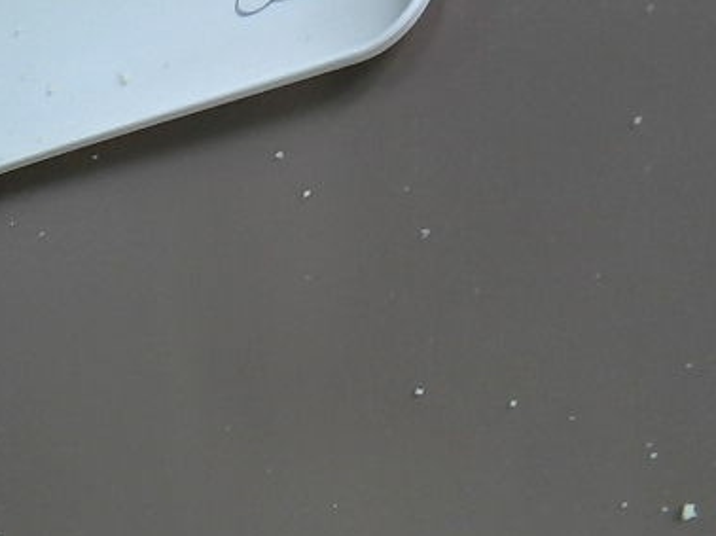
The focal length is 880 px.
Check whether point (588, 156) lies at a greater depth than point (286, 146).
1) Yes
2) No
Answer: 2)
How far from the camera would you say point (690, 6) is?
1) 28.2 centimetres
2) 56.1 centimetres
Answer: 1)
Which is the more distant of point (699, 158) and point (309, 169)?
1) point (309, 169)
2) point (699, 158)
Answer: 1)
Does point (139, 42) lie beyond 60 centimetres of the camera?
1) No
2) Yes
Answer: 1)
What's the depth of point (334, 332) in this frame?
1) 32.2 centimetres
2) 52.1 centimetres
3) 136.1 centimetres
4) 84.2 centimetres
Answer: 1)
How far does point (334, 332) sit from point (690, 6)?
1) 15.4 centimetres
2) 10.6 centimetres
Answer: 1)
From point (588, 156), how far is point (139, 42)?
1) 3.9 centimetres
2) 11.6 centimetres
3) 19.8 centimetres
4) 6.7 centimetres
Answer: 3)
